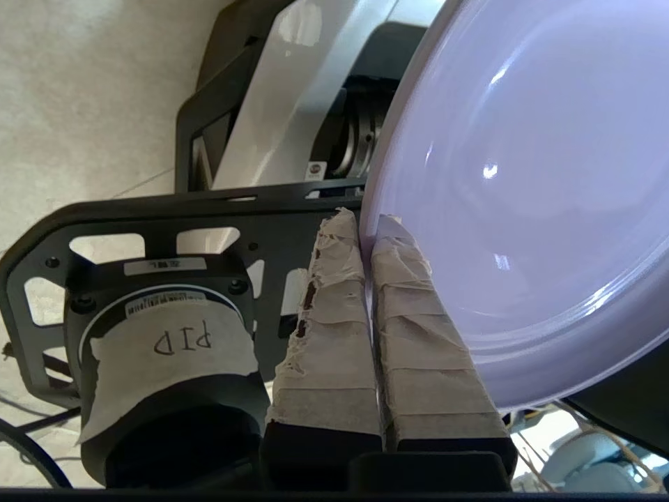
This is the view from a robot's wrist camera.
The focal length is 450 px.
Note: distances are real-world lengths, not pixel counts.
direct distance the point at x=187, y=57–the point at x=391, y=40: 0.316 m.
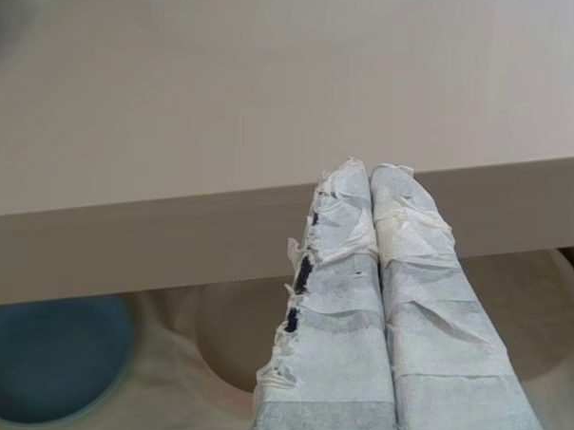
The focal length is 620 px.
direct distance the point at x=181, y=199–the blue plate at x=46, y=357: 0.503 m.
